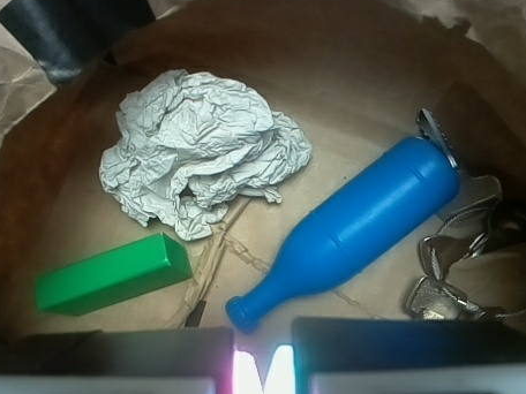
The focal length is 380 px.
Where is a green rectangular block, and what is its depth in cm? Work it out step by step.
Location: (112, 275)
Opposite edges: (34, 303), (186, 251)
Span in the image = √((186 - 34)² + (303 - 251)²) = 161 px
Real span ≈ 6.8 cm
Distance = focal length × real span / span in the image = 380 × 6.8 / 161 = 16.0 cm
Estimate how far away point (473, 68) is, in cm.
13.2
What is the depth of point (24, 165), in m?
0.18
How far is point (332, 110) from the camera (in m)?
0.18
